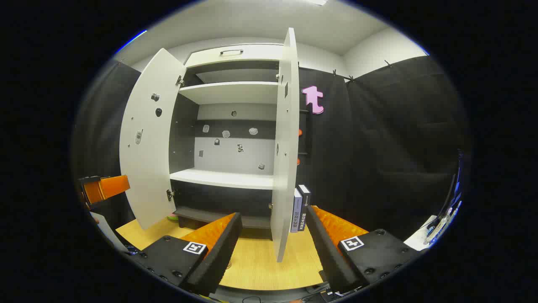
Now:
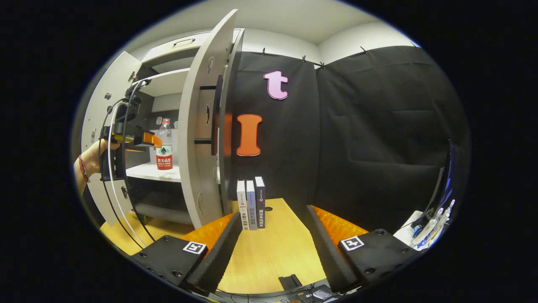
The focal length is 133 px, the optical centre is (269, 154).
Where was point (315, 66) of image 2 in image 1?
[345, 80]
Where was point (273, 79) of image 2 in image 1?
[310, 94]
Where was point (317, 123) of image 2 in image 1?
[350, 135]
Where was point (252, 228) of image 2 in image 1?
[293, 230]
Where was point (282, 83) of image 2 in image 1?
[318, 98]
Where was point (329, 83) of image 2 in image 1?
[359, 97]
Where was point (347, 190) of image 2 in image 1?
[375, 197]
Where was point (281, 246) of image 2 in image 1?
hidden
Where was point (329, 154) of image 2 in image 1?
[360, 164]
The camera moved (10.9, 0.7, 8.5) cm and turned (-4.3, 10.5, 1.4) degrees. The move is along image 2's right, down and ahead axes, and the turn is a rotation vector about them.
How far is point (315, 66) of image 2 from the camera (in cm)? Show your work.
Match in image 1: (345, 80)
Lens distortion: too large to triangulate
Depth ≈ 89.1 cm
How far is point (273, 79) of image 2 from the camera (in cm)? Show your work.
Match in image 1: (310, 94)
Lens distortion: too large to triangulate
Depth ≈ 82.0 cm
